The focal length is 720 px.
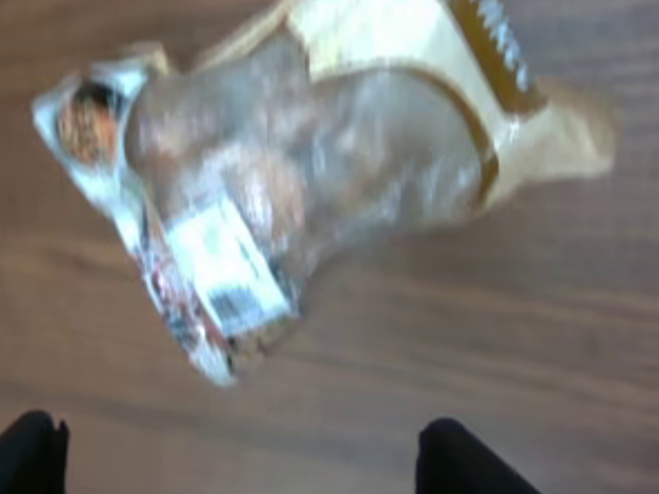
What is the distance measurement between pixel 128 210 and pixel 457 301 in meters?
0.139

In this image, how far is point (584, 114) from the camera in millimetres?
237

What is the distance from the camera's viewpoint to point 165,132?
0.896ft

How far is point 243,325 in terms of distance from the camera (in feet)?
0.941

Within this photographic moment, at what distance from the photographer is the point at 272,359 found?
31.7 centimetres

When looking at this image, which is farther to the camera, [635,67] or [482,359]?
[482,359]

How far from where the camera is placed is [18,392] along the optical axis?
34.3cm

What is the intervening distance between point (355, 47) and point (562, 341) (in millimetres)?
142

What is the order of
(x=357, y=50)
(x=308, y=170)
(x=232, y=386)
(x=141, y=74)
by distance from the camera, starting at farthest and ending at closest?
1. (x=232, y=386)
2. (x=141, y=74)
3. (x=308, y=170)
4. (x=357, y=50)

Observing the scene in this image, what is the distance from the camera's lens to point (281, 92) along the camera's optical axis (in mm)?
253

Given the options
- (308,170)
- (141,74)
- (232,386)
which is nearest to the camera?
(308,170)

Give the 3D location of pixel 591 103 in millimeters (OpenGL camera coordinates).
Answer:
(99, 55, -282)

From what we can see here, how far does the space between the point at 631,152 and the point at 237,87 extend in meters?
0.150

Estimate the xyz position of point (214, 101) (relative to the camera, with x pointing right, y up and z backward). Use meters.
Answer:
(-0.043, 0.054, -0.263)

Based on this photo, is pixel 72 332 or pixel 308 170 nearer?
pixel 308 170

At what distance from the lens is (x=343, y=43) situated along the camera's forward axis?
24.0 cm

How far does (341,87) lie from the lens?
246 mm

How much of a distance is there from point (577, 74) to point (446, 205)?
84 millimetres

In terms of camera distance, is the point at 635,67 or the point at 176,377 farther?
the point at 176,377

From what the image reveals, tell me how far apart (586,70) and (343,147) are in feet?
0.336

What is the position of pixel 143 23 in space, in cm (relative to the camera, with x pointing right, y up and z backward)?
(-8.3, 10.0, -31.0)

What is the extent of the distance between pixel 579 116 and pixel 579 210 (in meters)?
0.062

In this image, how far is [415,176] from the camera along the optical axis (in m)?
0.246
